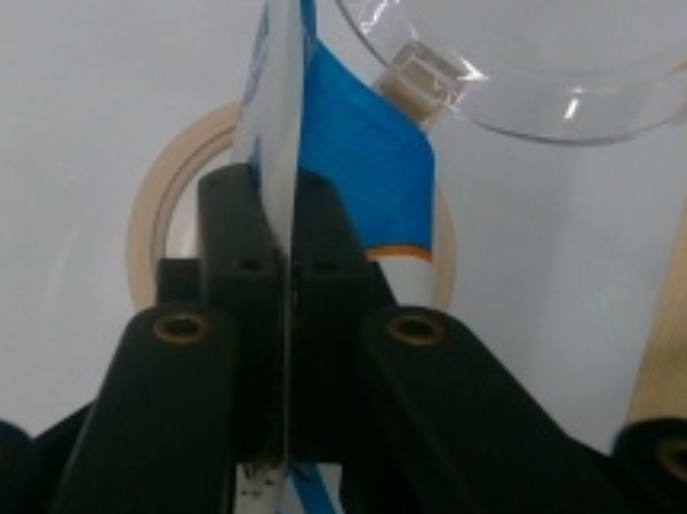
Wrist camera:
How far does the camera sit from pixel x=59, y=228? Use cm. Round it. Reply in plain English. Answer: The camera sees pixel x=59, y=228 at a depth of 25 cm.
How much distance separates the camera from pixel x=458, y=215? Use cm. Round it. Reply in plain English. Answer: The image puts pixel x=458, y=215 at a depth of 28 cm.
How far from the camera would you say the beige tape roll seen at x=154, y=199 is? Use cm. Round it. Reply in plain English. Answer: The camera is separated from the beige tape roll seen at x=154, y=199 by 16 cm.
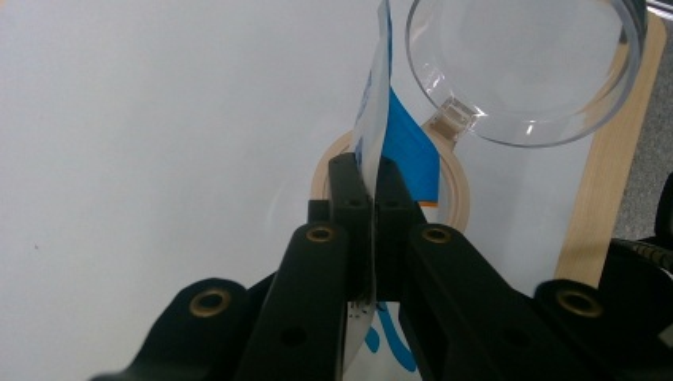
How far does the camera sit from pixel x=76, y=273? Use cm. Round it. Reply in plain English. Answer: The camera sees pixel x=76, y=273 at a depth of 26 cm.
How much distance separates the camera from pixel x=48, y=38? Use cm. Round it. Reply in plain English. Answer: The image puts pixel x=48, y=38 at a depth of 29 cm.
How far from the camera would you say pixel x=62, y=59 is? Use cm. Round it. Reply in plain English. Answer: The camera is separated from pixel x=62, y=59 by 29 cm.
